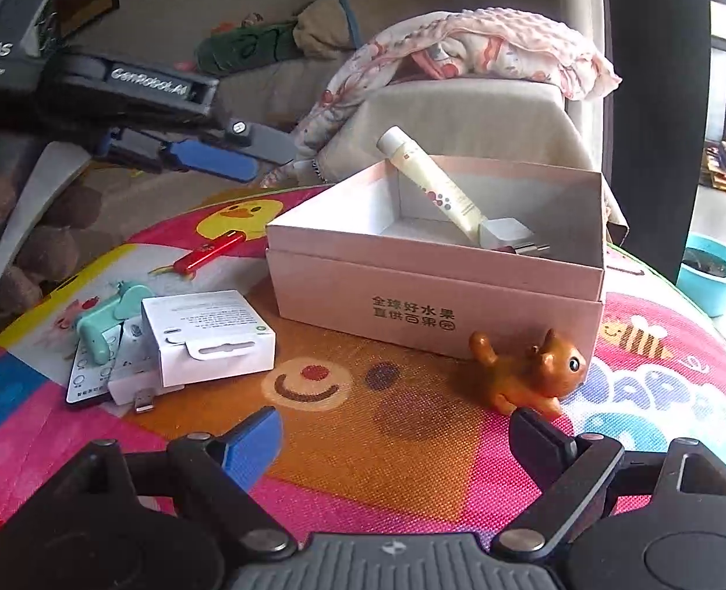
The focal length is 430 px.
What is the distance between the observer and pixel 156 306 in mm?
243

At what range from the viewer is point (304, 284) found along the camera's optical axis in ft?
0.882

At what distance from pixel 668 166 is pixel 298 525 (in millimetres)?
1063

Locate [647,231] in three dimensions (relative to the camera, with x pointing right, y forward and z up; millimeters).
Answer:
(709, 916, 167)

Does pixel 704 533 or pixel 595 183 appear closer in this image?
pixel 704 533

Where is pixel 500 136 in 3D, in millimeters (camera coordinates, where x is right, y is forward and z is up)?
(160, 473, 189)

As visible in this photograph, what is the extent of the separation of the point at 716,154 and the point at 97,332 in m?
3.476

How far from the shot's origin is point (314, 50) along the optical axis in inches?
42.98

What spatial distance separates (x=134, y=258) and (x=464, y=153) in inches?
15.63

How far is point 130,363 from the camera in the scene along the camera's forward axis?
246mm

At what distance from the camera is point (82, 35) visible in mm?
1697

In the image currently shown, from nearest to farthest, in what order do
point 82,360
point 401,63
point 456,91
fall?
1. point 82,360
2. point 456,91
3. point 401,63

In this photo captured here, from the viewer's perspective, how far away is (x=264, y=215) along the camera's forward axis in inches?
19.17

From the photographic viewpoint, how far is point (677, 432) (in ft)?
0.552

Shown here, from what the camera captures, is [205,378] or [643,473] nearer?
[643,473]

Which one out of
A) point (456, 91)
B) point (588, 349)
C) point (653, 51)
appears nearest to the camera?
point (588, 349)

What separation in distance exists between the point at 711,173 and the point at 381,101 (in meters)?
2.958

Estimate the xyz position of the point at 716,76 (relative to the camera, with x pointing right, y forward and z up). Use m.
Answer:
(2.627, 2.145, 1.709)

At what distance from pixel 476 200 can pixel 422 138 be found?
173 millimetres

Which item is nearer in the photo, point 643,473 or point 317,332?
point 643,473

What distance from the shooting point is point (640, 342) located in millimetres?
230

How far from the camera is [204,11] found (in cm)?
138.6

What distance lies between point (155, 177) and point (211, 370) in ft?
3.423
